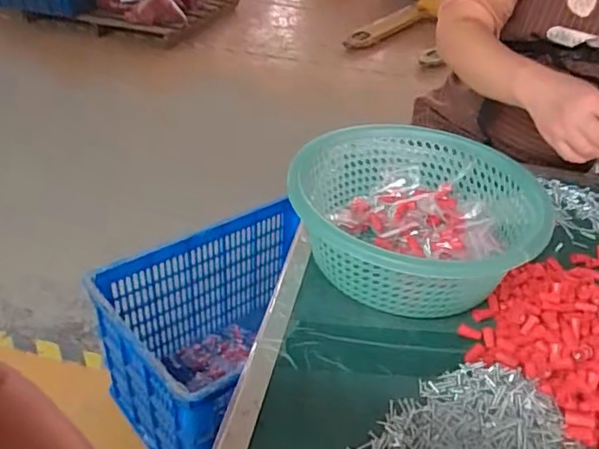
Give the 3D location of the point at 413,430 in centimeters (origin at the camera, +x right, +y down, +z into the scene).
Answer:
(9.4, 17.0, 45.7)

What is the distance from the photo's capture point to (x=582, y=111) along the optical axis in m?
0.677

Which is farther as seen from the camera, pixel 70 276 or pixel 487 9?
pixel 70 276

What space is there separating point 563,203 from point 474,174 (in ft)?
0.596

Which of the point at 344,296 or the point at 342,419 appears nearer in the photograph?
the point at 342,419

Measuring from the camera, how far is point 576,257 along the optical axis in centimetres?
66.5

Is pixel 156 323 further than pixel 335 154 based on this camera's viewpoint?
Yes

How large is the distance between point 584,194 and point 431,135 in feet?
0.901

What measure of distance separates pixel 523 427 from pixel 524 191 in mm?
308

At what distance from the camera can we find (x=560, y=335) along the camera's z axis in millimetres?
519

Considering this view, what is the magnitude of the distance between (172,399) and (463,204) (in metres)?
0.729

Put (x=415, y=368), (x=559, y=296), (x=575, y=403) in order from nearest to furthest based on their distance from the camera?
1. (x=575, y=403)
2. (x=415, y=368)
3. (x=559, y=296)

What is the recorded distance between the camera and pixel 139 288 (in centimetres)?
137.1

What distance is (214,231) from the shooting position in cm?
140.9

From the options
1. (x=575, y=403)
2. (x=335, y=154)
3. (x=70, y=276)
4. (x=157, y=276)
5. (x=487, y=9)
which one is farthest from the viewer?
(x=70, y=276)

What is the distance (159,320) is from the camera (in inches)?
57.72

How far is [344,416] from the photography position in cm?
46.9

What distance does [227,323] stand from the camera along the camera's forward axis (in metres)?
1.646

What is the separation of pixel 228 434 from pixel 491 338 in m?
0.271

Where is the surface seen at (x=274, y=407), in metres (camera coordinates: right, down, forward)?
(-0.021, 0.155, 0.473)

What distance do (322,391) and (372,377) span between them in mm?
48

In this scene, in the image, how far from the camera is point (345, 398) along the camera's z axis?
48.6 centimetres

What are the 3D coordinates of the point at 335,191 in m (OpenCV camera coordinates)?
(0.046, -0.041, 0.704)
